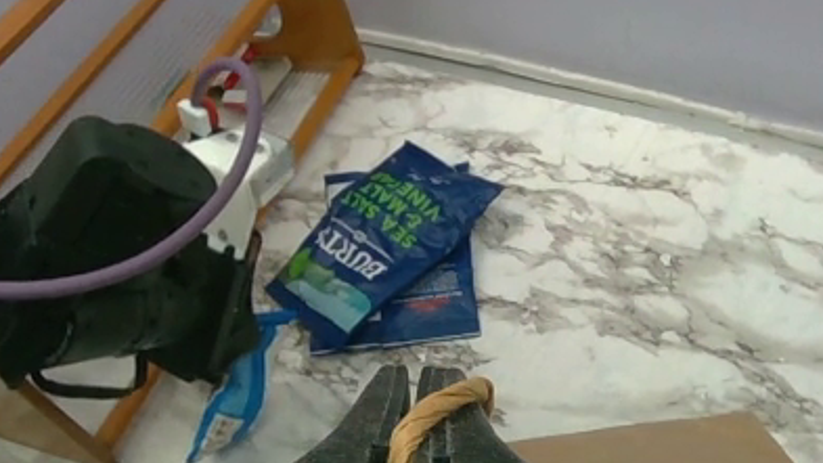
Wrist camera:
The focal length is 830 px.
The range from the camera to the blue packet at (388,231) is 67.4 cm.
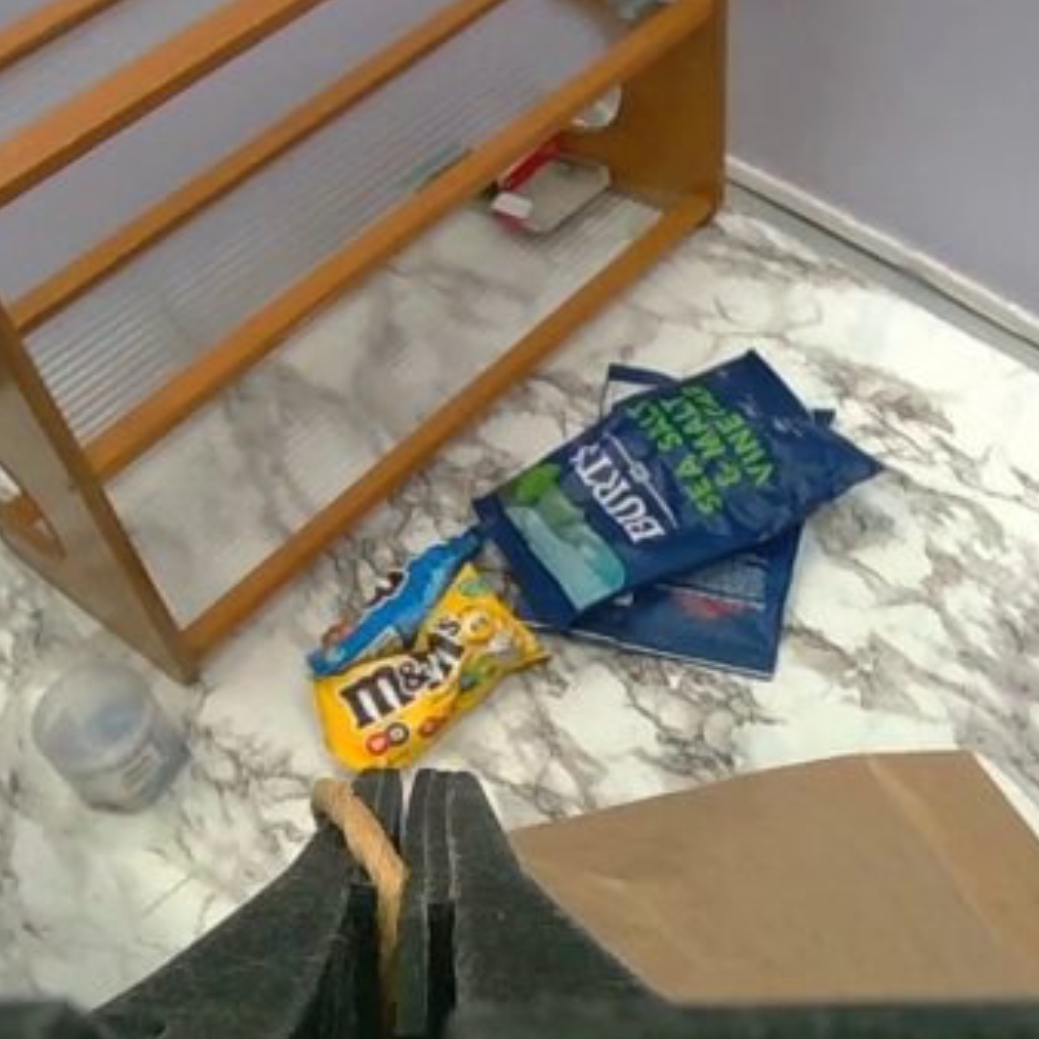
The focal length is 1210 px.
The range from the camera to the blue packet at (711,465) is 63.2 cm.
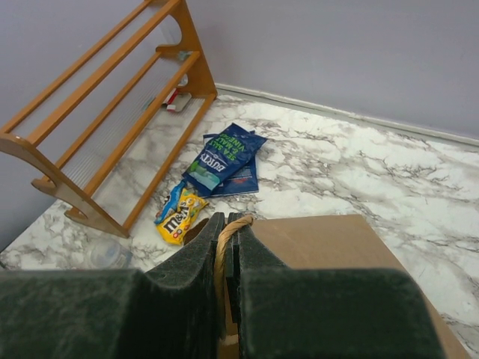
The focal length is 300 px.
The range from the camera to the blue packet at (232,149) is 67.8 cm.
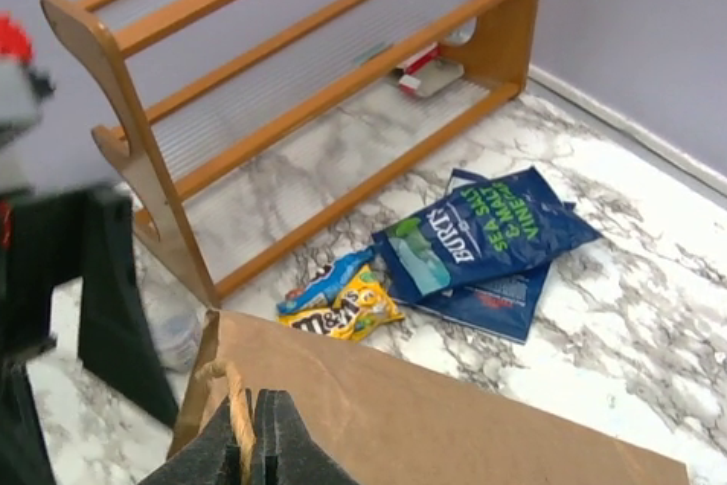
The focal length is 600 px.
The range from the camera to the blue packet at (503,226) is 57.8 cm.
